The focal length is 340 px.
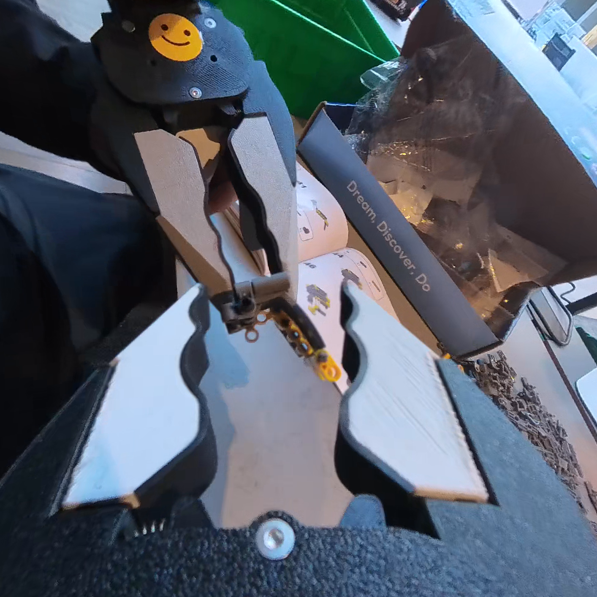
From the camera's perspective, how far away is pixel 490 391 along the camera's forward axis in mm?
394

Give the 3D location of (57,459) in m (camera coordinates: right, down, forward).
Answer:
(-0.047, 0.032, 0.062)

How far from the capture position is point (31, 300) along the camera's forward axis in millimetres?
194

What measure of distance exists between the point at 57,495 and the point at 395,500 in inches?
2.45

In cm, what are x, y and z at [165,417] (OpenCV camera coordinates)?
(-3.0, 2.7, 7.2)

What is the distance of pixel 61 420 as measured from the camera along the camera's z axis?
70 millimetres

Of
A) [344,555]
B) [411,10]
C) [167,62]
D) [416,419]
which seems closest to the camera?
[344,555]

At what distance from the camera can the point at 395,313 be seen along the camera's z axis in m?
0.38

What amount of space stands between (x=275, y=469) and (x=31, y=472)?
0.593 feet

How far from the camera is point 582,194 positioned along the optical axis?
35.1 cm

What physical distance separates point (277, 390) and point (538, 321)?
541mm

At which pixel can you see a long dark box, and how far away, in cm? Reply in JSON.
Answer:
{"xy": [399, 249], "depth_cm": 39.1}

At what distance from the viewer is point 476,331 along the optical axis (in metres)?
0.37

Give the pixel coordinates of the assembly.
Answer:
(267,310)

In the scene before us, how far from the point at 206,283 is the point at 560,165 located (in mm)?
361

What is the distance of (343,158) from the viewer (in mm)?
396

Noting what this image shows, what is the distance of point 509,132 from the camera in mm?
382

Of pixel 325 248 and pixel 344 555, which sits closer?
pixel 344 555

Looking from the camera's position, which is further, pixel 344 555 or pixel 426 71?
pixel 426 71
